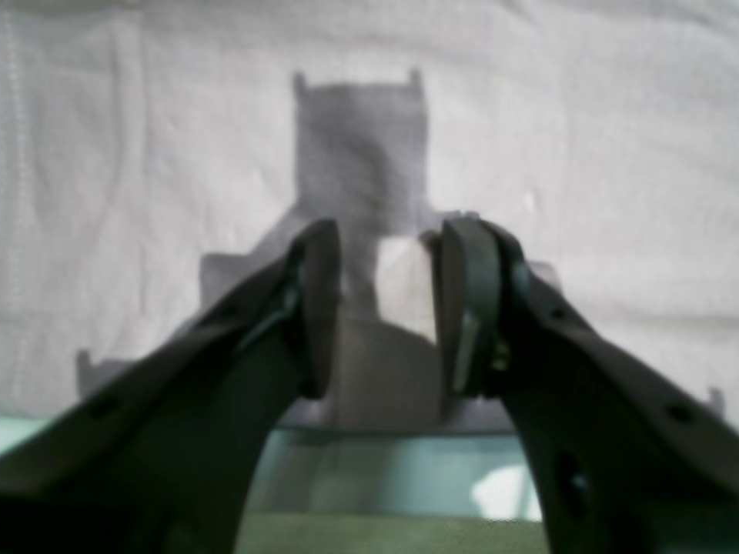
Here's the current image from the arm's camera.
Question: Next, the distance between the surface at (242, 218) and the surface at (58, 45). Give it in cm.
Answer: About 8 centimetres, straight-line.

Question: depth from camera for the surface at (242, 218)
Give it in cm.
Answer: The depth is 14 centimetres.

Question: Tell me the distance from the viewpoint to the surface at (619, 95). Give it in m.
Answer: The depth is 0.13 metres.

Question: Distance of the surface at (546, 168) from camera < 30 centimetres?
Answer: yes

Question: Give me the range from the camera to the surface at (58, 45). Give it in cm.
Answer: 14 centimetres.

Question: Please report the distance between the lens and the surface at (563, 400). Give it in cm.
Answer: It's 7 centimetres away.

